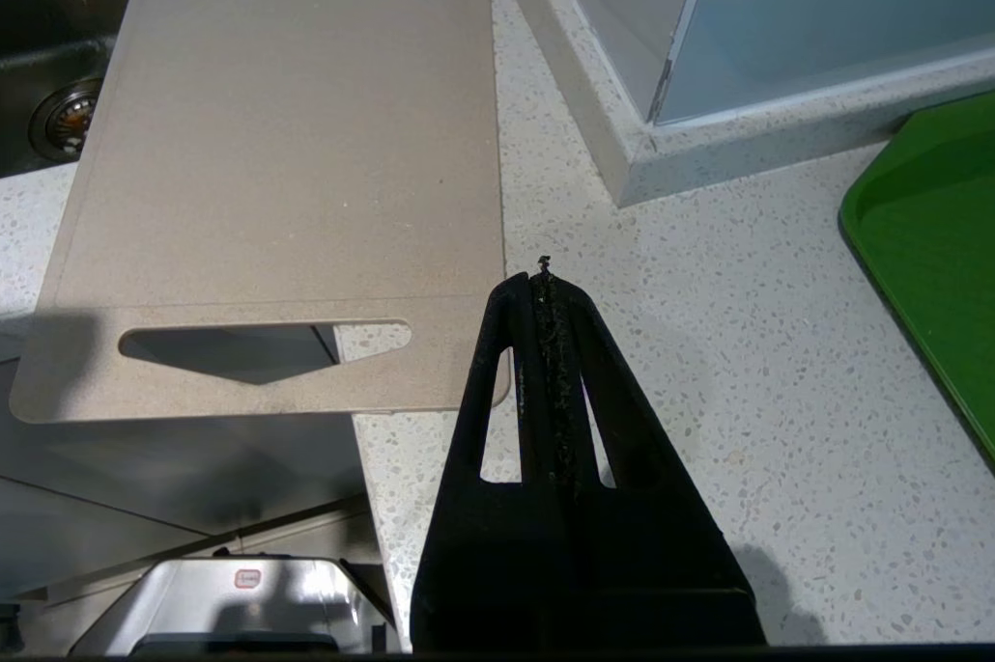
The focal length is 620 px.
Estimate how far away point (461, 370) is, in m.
0.308
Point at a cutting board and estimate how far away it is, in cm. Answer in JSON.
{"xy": [285, 200], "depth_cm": 37.3}
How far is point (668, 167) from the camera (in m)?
0.347
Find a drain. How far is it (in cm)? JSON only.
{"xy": [62, 118], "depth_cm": 66.7}
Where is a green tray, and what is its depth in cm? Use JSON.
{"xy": [967, 209], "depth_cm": 37.2}
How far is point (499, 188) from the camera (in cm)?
37.8
